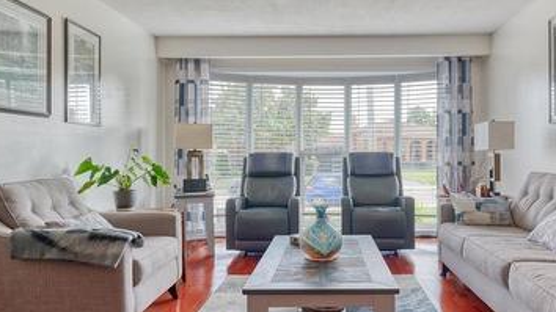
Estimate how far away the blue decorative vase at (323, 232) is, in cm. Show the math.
Edges: (320, 204), (320, 261)
Real span ≈ 31.1 cm
Span in the image = 261 − 204 = 57 px
Focal length ≈ 490 px
Depth = focal length × real span ÷ span in the image = 490 × 31.1 ÷ 57 = 267.4 cm
